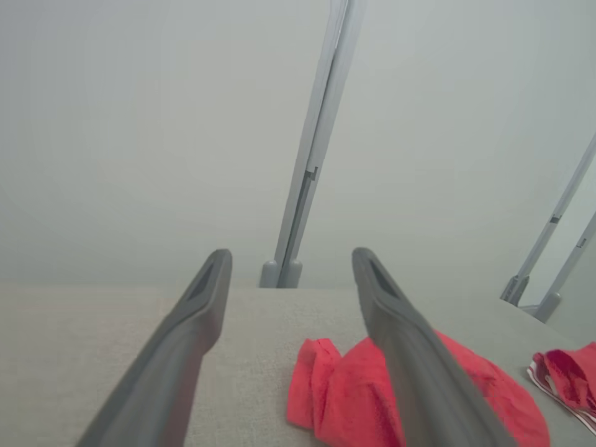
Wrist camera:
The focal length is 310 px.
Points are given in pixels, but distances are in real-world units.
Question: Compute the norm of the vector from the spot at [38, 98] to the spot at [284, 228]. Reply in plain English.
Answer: Straight line: 55.2 cm.

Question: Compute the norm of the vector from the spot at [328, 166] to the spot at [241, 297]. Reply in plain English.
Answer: Straight line: 44.0 cm.

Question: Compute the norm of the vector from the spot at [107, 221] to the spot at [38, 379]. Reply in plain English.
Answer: Straight line: 45.3 cm.

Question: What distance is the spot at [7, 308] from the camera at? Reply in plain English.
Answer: Looks like 31.1 cm.

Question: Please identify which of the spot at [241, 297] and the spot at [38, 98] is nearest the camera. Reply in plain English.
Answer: It looks like the spot at [241, 297] is nearer.

